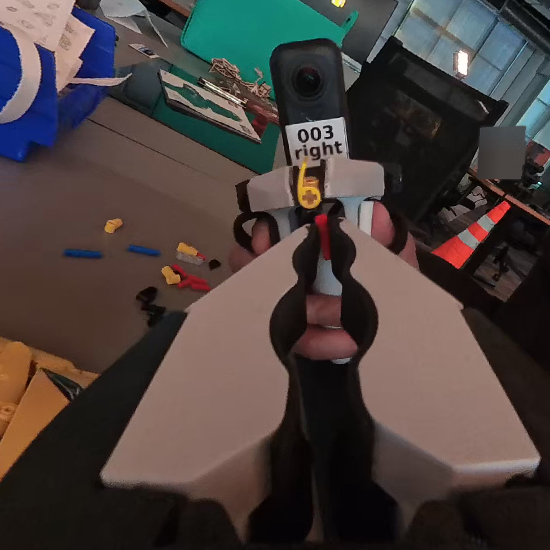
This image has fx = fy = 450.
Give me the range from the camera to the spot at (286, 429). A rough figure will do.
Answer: 3 in
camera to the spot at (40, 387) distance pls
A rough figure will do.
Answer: 8 in
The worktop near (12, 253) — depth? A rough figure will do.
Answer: 13 in
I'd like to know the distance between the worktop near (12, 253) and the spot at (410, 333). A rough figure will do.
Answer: 12 in
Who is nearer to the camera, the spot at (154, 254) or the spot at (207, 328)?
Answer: the spot at (207, 328)
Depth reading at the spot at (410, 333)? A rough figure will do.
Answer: 3 in
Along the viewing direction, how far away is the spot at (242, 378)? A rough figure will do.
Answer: 3 in
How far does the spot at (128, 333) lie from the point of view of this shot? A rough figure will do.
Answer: 12 in
